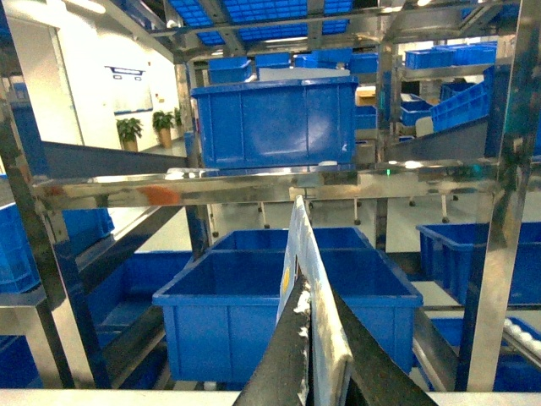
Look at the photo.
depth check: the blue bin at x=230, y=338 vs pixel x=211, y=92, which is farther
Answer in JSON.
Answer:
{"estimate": "pixel x=211, y=92"}
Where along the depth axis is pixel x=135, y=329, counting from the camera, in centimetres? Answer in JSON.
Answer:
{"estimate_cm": 78.7}
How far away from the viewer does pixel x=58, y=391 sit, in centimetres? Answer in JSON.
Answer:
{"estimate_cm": 56.4}
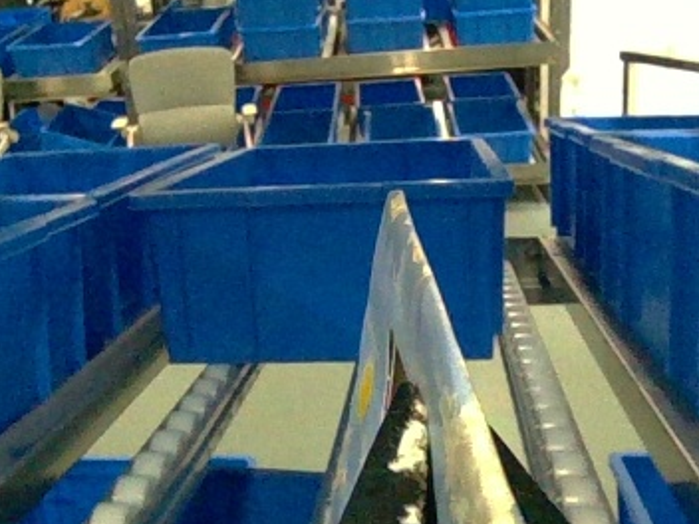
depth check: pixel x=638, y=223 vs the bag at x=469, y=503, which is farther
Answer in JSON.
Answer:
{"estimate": "pixel x=638, y=223"}
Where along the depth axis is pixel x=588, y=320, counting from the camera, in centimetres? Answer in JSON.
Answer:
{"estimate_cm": 78.5}
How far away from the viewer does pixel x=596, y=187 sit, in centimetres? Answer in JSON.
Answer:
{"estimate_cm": 78.7}
